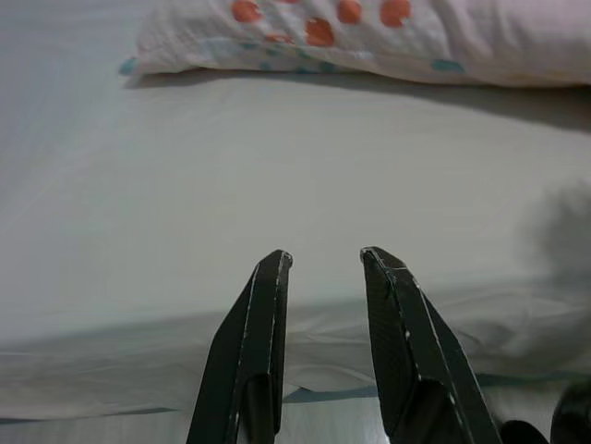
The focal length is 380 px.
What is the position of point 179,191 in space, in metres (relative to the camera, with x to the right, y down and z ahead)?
(-0.119, -0.028, 0.372)

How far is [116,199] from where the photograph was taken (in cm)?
38.5

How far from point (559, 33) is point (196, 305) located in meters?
0.346

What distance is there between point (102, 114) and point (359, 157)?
33.4 cm

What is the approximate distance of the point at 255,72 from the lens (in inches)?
17.21

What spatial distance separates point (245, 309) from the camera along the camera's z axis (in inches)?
3.17

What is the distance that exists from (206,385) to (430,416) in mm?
41

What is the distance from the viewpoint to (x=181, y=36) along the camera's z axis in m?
0.402

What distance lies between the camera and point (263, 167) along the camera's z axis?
0.367m

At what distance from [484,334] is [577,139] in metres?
0.193

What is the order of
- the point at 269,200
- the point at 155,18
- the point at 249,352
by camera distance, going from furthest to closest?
the point at 155,18
the point at 269,200
the point at 249,352

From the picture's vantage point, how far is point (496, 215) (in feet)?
1.003

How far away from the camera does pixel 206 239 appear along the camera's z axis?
33.7 centimetres

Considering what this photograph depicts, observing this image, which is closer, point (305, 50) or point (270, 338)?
point (270, 338)

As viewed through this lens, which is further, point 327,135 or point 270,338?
point 327,135

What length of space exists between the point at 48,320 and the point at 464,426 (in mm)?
372

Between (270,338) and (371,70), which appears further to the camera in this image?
(371,70)

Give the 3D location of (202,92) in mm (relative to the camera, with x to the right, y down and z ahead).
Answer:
(-115, -151, 444)

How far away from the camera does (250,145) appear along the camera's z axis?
0.385 metres

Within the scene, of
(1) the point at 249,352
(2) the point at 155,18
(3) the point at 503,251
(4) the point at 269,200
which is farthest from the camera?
(2) the point at 155,18

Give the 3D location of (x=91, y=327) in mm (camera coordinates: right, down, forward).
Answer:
(-178, 91, 320)

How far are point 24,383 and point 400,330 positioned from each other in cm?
43.3

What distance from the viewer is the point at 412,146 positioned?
351mm
